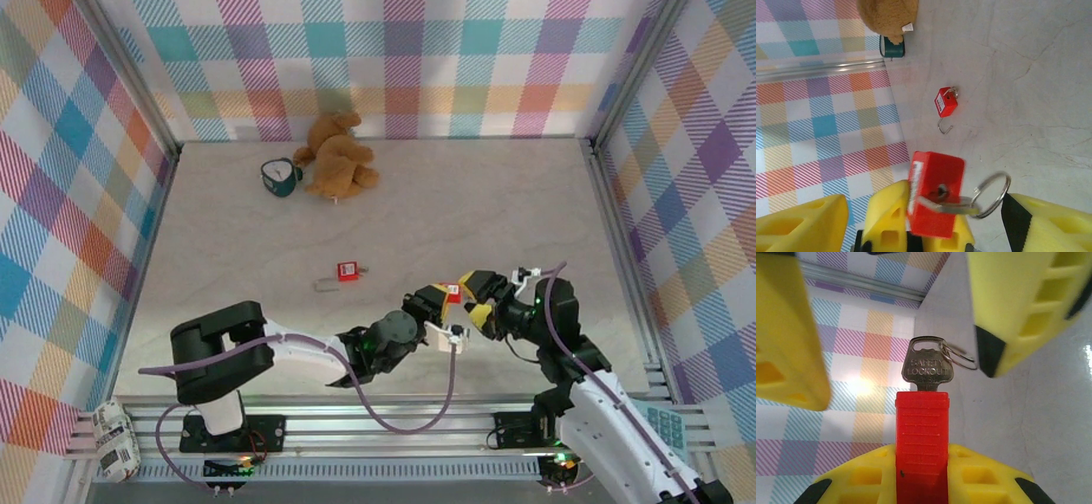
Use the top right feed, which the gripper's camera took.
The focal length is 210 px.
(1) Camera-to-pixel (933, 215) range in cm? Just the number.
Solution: 11.1
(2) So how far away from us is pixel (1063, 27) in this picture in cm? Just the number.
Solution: 16.4
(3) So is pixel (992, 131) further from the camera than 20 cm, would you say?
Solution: Yes
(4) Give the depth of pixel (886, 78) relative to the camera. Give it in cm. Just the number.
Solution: 95.0
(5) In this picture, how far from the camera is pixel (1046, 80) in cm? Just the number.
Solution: 18.8
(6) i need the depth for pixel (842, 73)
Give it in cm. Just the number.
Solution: 90.7
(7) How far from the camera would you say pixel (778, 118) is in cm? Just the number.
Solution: 79.3
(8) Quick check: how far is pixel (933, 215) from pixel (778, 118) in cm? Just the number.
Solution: 88.6
